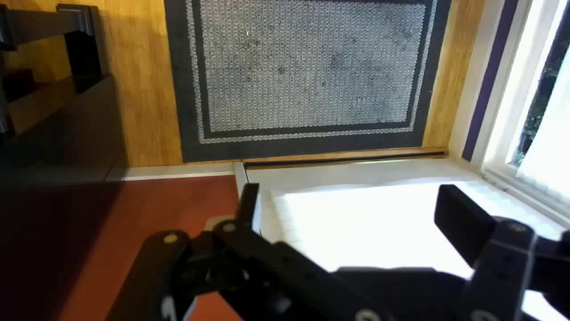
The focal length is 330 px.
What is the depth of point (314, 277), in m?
0.086
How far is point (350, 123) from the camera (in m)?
1.532
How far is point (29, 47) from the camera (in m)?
1.069
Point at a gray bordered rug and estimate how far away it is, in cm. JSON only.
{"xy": [311, 71], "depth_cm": 138.4}
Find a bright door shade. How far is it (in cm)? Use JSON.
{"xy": [356, 228], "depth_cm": 111.9}
